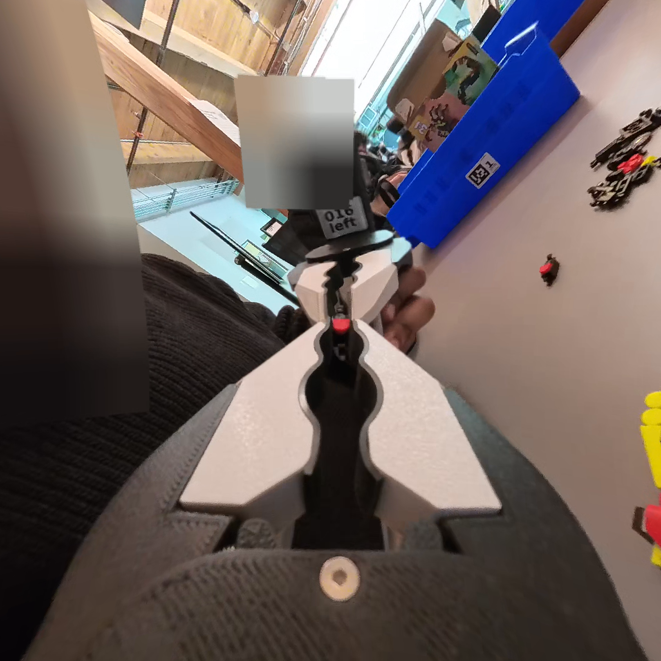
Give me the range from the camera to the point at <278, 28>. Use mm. 5301mm
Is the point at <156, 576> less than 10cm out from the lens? Yep
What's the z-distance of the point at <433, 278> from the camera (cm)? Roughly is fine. 49cm
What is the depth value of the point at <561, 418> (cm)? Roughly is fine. 17cm
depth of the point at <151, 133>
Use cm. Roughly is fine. 441cm
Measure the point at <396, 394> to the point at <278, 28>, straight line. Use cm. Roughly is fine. 693cm
